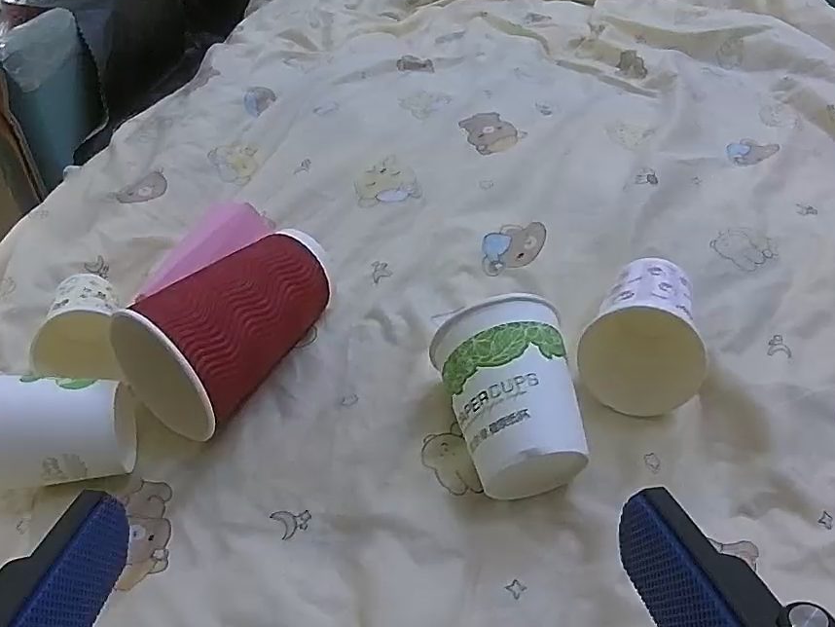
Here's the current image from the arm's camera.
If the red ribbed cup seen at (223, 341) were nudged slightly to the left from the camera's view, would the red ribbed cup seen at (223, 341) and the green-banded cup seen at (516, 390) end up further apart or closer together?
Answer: Further apart
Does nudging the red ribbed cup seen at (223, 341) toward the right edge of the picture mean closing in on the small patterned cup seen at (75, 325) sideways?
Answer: No
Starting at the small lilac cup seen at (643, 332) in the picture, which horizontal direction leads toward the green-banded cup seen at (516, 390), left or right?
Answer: Left
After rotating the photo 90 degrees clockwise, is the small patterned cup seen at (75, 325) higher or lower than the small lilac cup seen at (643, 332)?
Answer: Higher
